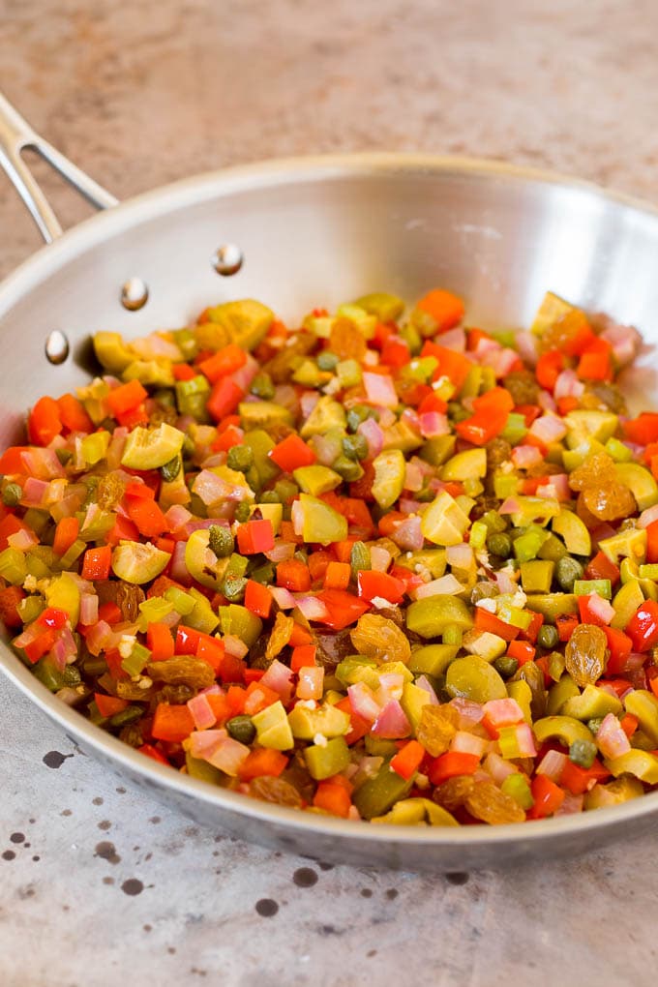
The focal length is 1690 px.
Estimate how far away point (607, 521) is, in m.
0.480
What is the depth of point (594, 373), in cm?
52.9
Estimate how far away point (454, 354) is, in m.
0.525
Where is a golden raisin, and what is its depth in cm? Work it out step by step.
Location: (183, 672)
Opposite edges: (146, 669), (214, 675)
Span in the image = √((214 − 146)² + (675 − 669)²) = 68 px
Real span ≈ 1.7 cm
Depth = focal length × real span / span in the image = 1690 × 1.7 / 68 = 42.2 cm
